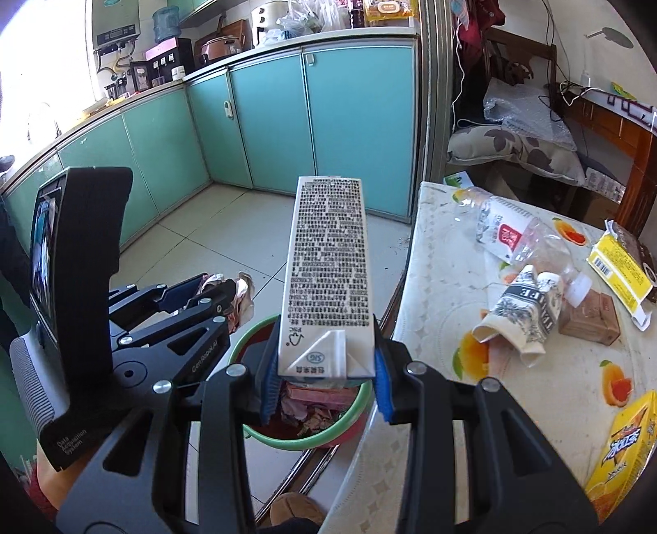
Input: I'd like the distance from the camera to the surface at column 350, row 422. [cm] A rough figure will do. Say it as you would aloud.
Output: Twenty-nine centimetres
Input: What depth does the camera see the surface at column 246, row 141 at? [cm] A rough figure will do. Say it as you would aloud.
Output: One hundred fourteen centimetres
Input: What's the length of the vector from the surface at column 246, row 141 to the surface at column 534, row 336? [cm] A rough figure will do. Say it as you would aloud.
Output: One hundred thirty-two centimetres
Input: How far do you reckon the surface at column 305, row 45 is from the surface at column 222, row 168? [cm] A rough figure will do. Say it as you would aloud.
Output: Ninety-one centimetres
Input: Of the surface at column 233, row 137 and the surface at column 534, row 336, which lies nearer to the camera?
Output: The surface at column 534, row 336
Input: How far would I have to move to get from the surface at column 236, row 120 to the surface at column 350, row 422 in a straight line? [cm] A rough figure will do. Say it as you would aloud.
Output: One hundred twenty-eight centimetres
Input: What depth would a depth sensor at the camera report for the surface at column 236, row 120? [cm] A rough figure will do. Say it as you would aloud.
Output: One hundred six centimetres
